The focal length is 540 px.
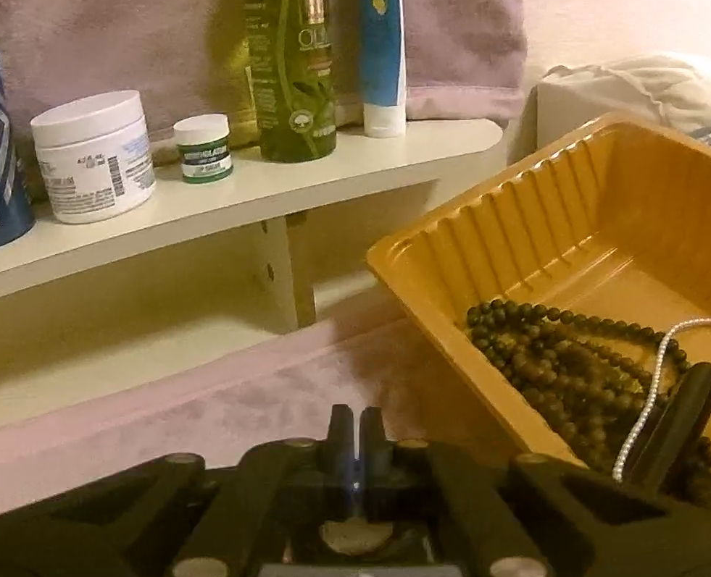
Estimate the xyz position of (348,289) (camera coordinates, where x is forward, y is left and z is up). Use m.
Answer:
(0.370, 0.005, 0.000)

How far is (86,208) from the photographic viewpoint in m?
0.246

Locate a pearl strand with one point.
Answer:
(655, 386)

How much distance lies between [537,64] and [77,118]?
0.393m

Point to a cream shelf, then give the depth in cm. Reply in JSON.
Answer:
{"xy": [157, 233], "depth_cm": 24.6}

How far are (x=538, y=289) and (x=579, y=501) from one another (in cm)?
25.5

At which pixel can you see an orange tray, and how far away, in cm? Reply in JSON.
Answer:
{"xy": [628, 168], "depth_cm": 31.7}

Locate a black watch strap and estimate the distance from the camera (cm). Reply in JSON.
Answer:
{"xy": [675, 421], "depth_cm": 18.1}

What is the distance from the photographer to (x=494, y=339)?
28.5cm

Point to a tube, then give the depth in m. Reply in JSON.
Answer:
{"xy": [383, 30], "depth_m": 0.300}

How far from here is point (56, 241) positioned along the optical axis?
0.786 ft

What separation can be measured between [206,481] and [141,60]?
0.861 ft

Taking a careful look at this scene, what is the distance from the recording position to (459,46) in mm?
357

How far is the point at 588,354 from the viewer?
25.1cm

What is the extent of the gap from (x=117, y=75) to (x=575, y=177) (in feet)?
0.929

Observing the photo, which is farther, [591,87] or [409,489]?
[591,87]

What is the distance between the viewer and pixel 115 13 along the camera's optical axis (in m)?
0.249

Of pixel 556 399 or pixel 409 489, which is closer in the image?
pixel 409 489

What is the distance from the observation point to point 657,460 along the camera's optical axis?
0.558 feet

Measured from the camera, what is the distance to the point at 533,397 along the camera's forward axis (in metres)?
0.239

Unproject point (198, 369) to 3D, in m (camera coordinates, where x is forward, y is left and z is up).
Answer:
(0.293, 0.088, -0.045)
